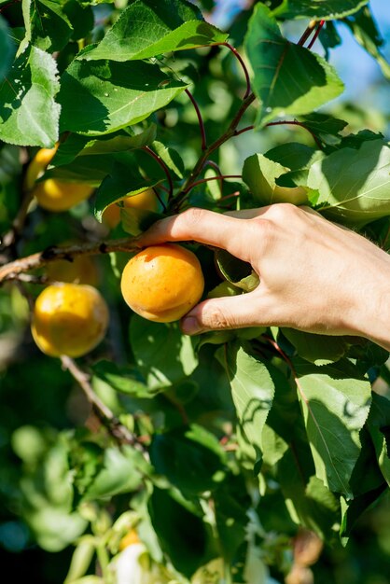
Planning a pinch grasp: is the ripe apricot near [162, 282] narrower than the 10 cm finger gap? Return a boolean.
true
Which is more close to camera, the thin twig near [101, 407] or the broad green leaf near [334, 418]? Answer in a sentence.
Measured from the camera, the closer of the thin twig near [101, 407] and the broad green leaf near [334, 418] is the broad green leaf.
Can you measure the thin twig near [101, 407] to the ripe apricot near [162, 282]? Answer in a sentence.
A string stretched from the thin twig near [101, 407] to the ripe apricot near [162, 282] would measure 22.3 cm.
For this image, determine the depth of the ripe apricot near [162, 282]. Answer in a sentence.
From where the picture was taken, the ripe apricot near [162, 282] is about 53.2 cm away.
